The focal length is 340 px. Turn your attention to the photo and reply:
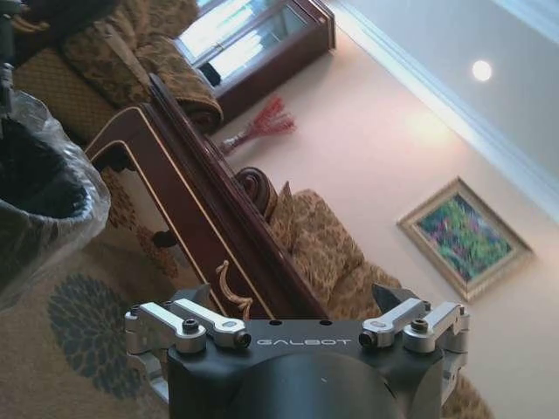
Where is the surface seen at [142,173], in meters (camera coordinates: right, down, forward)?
(-0.382, -0.111, 0.984)

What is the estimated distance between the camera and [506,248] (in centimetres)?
262.0

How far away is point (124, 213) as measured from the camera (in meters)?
1.567

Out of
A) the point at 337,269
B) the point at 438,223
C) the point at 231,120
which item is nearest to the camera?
the point at 337,269

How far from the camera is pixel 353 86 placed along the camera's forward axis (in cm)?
328.7

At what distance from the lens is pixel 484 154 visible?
112.79 inches

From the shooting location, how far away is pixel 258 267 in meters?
0.835

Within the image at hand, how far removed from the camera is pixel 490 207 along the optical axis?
2724 millimetres

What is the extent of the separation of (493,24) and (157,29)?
2660 mm

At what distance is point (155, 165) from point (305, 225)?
176.8 centimetres

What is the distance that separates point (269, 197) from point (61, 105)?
1209 mm

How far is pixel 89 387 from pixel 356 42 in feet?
11.891

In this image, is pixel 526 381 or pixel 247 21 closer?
pixel 526 381

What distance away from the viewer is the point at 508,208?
271.0cm

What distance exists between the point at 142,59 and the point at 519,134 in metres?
2.865

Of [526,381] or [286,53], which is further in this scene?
[286,53]

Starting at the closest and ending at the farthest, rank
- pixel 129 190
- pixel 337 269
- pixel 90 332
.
pixel 90 332
pixel 129 190
pixel 337 269

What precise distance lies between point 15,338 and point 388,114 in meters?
3.132

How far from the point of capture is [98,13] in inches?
46.28

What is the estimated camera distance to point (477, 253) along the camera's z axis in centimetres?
265.1

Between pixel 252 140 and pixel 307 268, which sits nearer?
pixel 307 268

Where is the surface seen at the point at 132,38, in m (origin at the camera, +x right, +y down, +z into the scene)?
(-0.656, -0.793, 1.554)

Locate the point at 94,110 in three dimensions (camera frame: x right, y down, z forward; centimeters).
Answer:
(-79.1, -44.5, 148.7)
